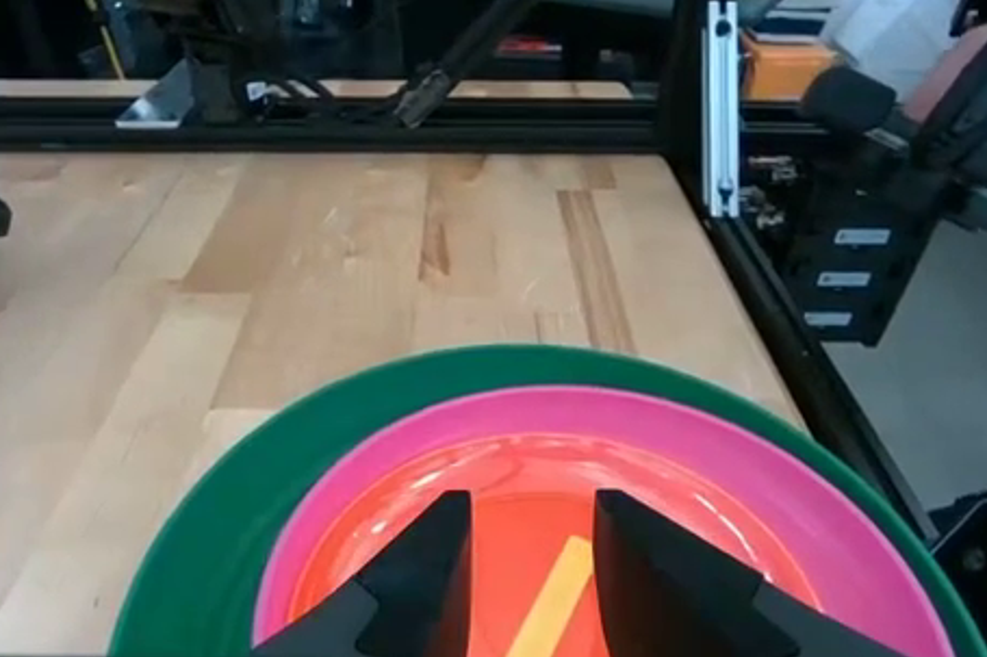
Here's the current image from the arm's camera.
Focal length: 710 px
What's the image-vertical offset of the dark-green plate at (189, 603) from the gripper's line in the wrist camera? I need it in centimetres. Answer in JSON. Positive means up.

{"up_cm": -8.1}

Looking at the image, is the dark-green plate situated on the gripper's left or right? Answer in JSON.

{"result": "left"}

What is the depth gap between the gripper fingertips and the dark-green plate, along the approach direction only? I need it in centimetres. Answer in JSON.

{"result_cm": 8.7}

